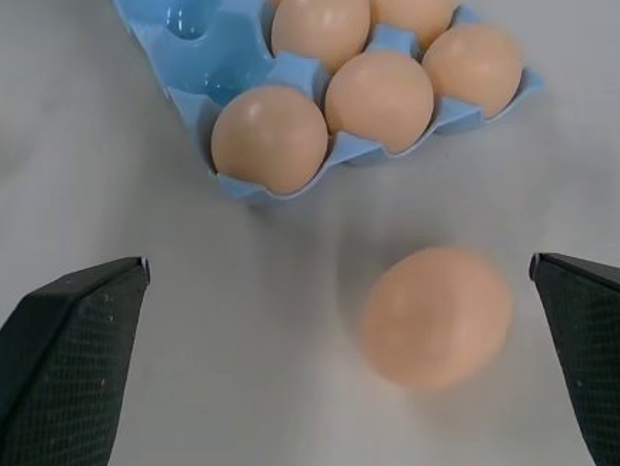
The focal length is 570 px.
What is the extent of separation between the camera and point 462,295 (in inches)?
6.13

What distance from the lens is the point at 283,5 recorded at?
237mm

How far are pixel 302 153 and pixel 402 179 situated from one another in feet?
0.188

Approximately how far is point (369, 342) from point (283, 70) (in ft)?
0.365

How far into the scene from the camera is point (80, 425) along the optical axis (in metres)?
0.072

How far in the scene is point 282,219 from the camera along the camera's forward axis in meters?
0.216

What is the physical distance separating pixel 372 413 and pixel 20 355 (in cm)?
12.3

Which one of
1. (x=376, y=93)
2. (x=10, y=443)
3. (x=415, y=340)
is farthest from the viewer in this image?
(x=376, y=93)

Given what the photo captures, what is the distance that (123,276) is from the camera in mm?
91

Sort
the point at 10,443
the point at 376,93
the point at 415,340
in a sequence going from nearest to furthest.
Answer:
the point at 10,443
the point at 415,340
the point at 376,93

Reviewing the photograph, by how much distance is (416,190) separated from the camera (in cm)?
22.6

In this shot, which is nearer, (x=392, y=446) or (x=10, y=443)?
(x=10, y=443)

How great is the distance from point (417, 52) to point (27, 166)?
0.170 meters

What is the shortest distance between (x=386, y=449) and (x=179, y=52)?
0.175m

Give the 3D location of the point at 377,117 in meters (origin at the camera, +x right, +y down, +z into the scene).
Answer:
(0.024, -0.042, 0.205)

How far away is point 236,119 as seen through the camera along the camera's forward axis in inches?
7.76

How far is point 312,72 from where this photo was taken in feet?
0.709

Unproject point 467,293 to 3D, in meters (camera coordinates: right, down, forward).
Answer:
(0.044, 0.017, 0.156)

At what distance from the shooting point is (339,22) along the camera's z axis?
0.749ft

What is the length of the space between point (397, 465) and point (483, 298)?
2.09 inches

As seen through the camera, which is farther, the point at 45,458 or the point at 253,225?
the point at 253,225

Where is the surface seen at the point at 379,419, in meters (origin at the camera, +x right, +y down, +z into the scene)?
(0.020, 0.055, 0.168)
